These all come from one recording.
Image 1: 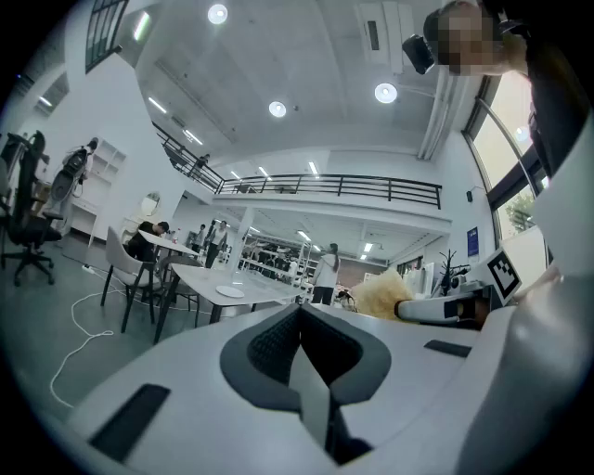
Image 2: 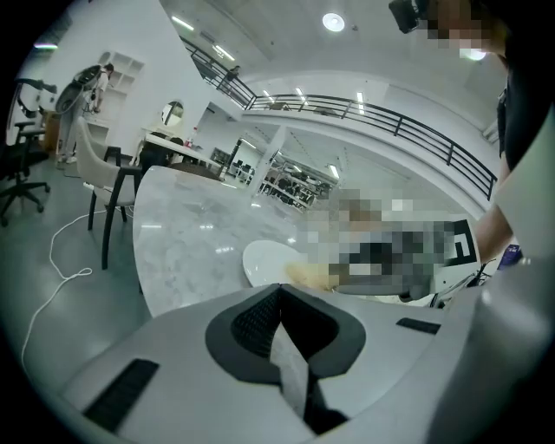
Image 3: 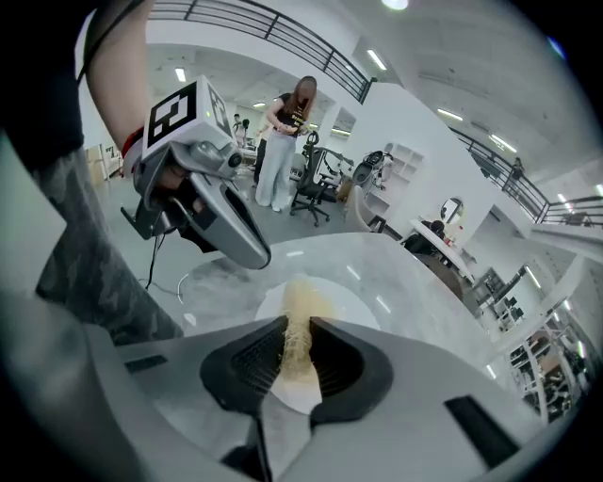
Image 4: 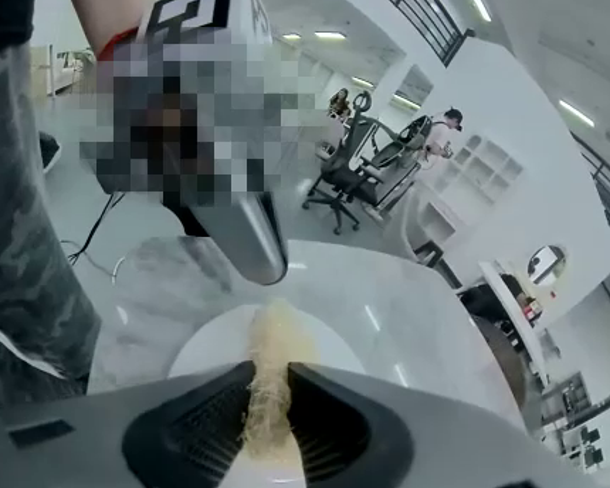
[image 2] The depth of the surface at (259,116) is 3.6 m.
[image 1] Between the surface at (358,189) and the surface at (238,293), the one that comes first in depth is the surface at (238,293).
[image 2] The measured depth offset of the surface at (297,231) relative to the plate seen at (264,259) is 0.3 m.
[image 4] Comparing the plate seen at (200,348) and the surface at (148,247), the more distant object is the surface at (148,247).
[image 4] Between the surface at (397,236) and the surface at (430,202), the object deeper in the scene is the surface at (430,202).
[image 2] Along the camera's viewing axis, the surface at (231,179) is 5.3 m out.
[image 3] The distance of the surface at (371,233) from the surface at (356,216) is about 0.5 m.
